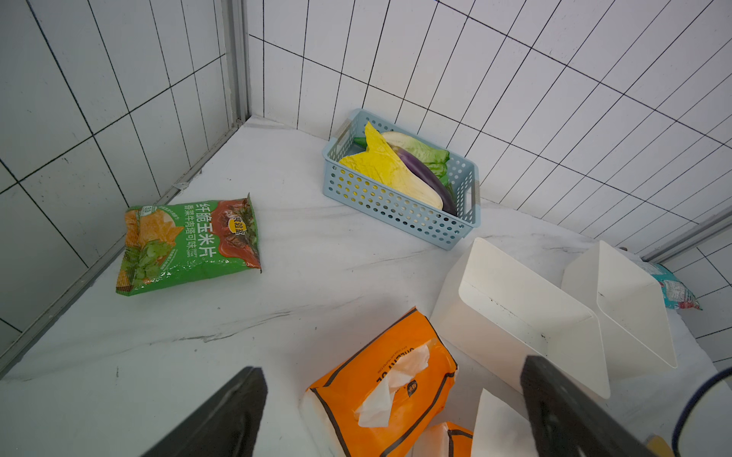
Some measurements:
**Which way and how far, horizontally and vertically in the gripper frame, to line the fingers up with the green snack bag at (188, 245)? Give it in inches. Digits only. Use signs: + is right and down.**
(-8.8, 2.5)

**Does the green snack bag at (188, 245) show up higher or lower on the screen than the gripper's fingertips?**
higher

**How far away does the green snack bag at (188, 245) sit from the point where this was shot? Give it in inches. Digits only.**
11.9

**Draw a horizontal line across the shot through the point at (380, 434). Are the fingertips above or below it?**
above

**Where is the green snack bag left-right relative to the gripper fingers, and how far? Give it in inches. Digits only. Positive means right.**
-8.8

